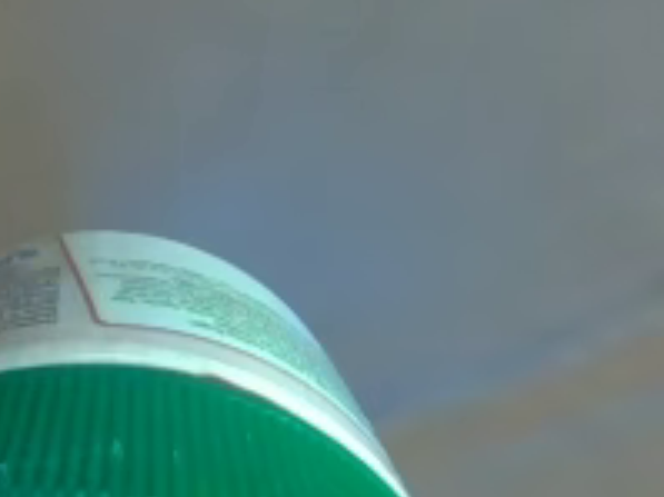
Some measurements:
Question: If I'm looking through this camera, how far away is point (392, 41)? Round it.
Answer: About 20 cm

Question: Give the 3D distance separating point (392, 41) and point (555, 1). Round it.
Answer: About 3 cm

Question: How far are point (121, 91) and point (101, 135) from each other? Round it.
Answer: About 1 cm

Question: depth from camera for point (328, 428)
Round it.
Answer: About 9 cm

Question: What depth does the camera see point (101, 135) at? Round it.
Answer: About 21 cm

